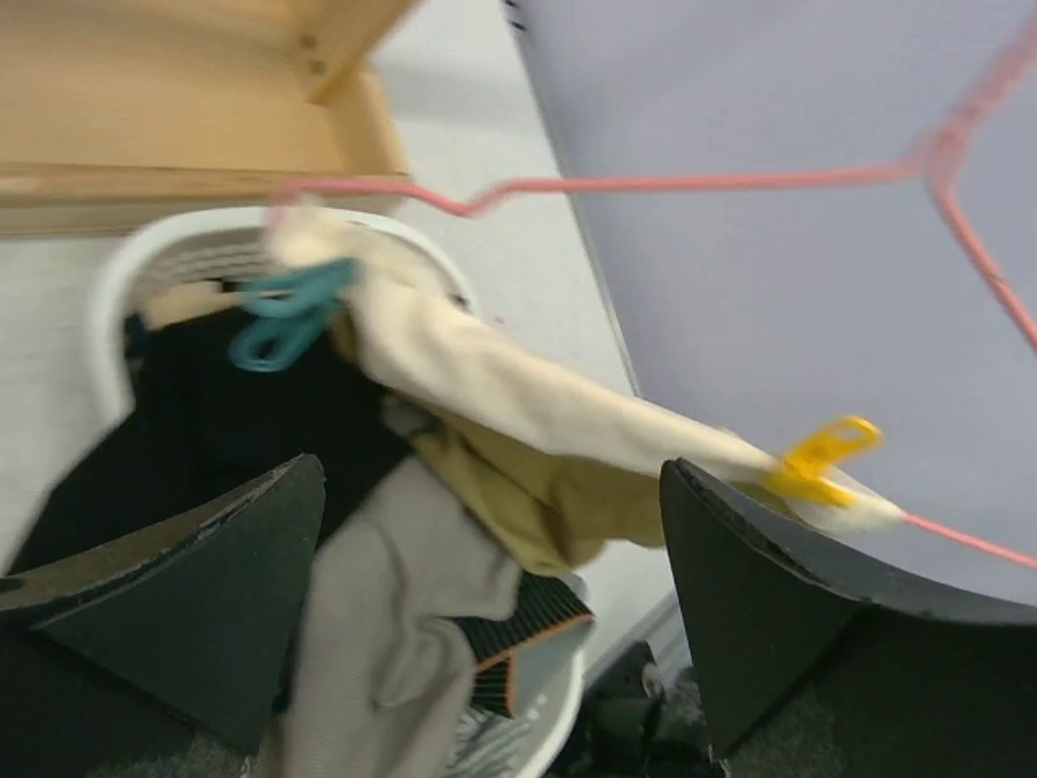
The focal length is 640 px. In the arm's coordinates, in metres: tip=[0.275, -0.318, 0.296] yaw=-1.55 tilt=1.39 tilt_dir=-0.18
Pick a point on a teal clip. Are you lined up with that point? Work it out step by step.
Teal clip: pixel (294, 316)
Where the gripper would land, going straight down: (120, 577)
Error right in the picture ≈ -0.013 m (measured in the arm's xy plane; from this camera angle, the point appears right of the landing spot)
Error up in the picture ≈ 0.072 m
Picture right, in the arm's axes = (cos(yaw), sin(yaw)) = (cos(-1.55), sin(-1.55)) = (0.021, -1.000)
Picture up, in the arm's axes = (-sin(yaw), cos(yaw)) = (1.000, 0.021)
Move = error right × picture right + error up × picture up = -0.013 × (0.021, -1.000) + 0.072 × (1.000, 0.021) = (0.072, 0.015) m
Target = tip + move = (0.275, -0.318) + (0.072, 0.015) = (0.347, -0.303) m
Distance to move = √(0.072² + 0.015²) = 0.074 m
Lined up (within 0.02 m)? 0.074 ≥ 0.02, so no
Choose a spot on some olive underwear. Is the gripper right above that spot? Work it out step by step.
Olive underwear: pixel (535, 470)
Where the gripper would land, going straight down: (120, 577)
Error right in the picture ≈ 0.146 m
Error up in the picture ≈ 0.059 m
Picture right, in the arm's axes = (cos(yaw), sin(yaw)) = (cos(-1.55), sin(-1.55)) = (0.021, -1.000)
Picture up, in the arm's axes = (-sin(yaw), cos(yaw)) = (1.000, 0.021)
Move = error right × picture right + error up × picture up = 0.146 × (0.021, -1.000) + 0.059 × (1.000, 0.021) = (0.062, -0.145) m
Target = tip + move = (0.275, -0.318) + (0.062, -0.145) = (0.337, -0.463) m
Distance to move = √(0.062² + (-0.145)²) = 0.158 m
Lined up (within 0.02 m)? 0.158 ≥ 0.02, so no
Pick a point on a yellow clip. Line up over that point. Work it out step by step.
Yellow clip: pixel (825, 456)
Where the gripper would land, going straight down: (120, 577)
Error right in the picture ≈ 0.148 m
Error up in the picture ≈ 0.033 m
Picture right, in the arm's axes = (cos(yaw), sin(yaw)) = (cos(-1.55), sin(-1.55)) = (0.021, -1.000)
Picture up, in the arm's axes = (-sin(yaw), cos(yaw)) = (1.000, 0.021)
Move = error right × picture right + error up × picture up = 0.148 × (0.021, -1.000) + 0.033 × (1.000, 0.021) = (0.036, -0.147) m
Target = tip + move = (0.275, -0.318) + (0.036, -0.147) = (0.311, -0.465) m
Distance to move = √(0.036² + (-0.147)²) = 0.151 m
Lined up before the move (within 0.02 m)? 0.151 ≥ 0.02, so no
